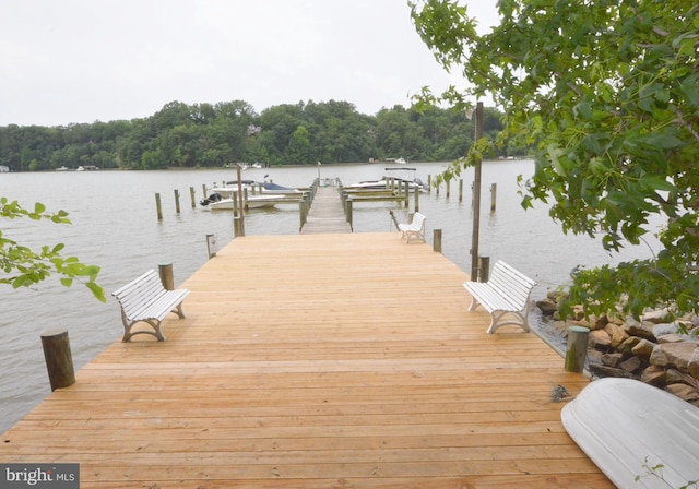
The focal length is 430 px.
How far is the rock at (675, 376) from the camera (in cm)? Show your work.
Edges: (665, 375), (686, 375)
Actual size ≈ 30.3 cm
Apparent size = 686 − 665 = 21 px
Depth = focal length × actual size / apparent size = 430 × 30.3 / 21 = 620.4 cm
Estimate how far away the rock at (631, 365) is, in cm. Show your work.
Edges: (622, 370), (640, 360)
Actual size ≈ 34.0 cm
Apparent size = √((640 − 622)² + (370 − 360)²) = 21 px
Depth = focal length × actual size / apparent size = 430 × 34.0 / 21 = 696.2 cm
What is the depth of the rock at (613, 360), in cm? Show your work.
Edges: (601, 359), (622, 359)
Actual size ≈ 34.9 cm
Apparent size = 622 − 601 = 21 px
Depth = focal length × actual size / apparent size = 430 × 34.9 / 21 = 714.6 cm
